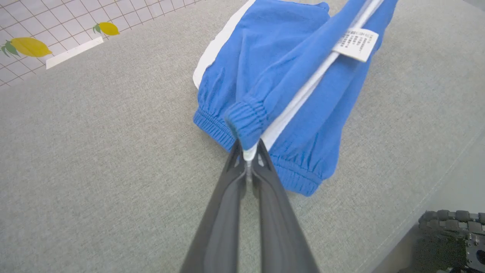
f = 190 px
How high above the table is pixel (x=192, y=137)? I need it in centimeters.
It's 0.0 cm up.

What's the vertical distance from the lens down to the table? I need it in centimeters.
It's 19.5 cm up.

